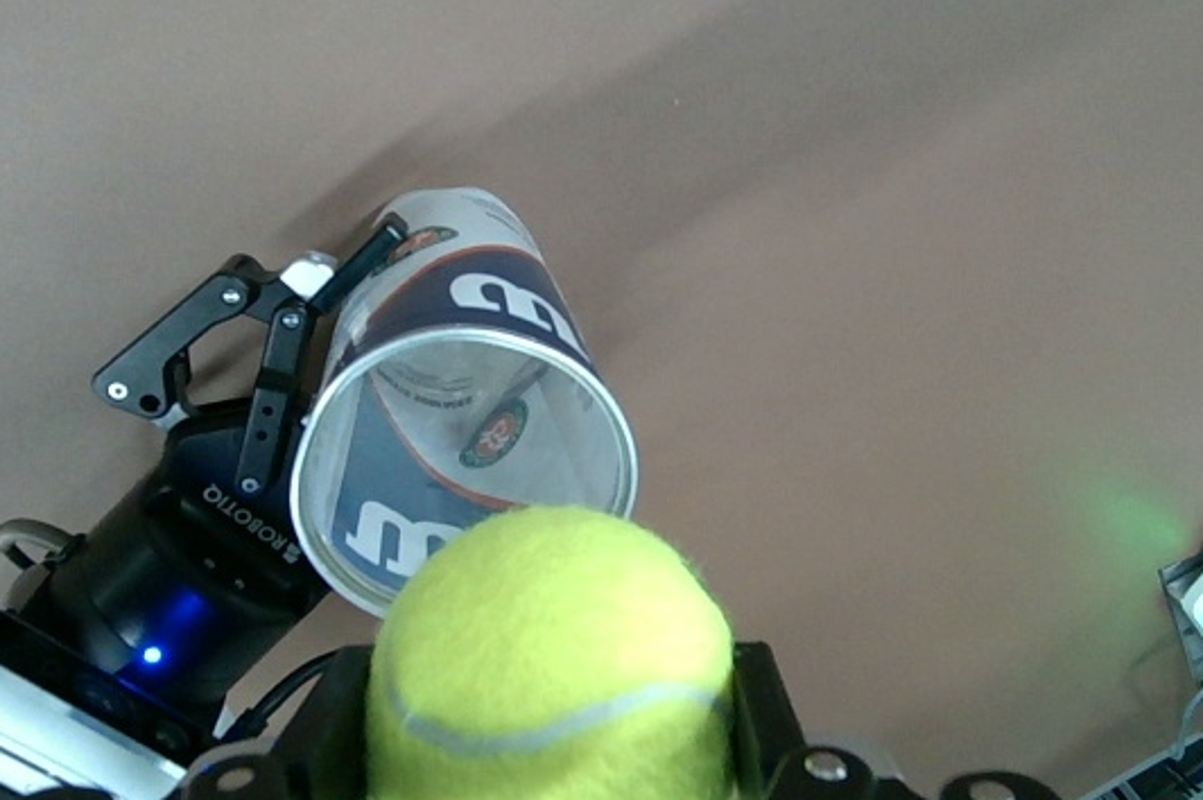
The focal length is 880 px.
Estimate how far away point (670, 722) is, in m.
0.129
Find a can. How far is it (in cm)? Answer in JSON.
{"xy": [392, 480], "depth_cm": 25.4}
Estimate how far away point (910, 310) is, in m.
0.451
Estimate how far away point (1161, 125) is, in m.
0.437
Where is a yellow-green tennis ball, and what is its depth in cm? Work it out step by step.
Location: (548, 701)
Edges: (367, 702), (729, 702)
Size in pixels = 729 - 367 = 362 px
Actual size ≈ 5.7 cm
Depth = focal length · actual size / size in pixels = 880 · 5.7 / 362 = 13.9 cm
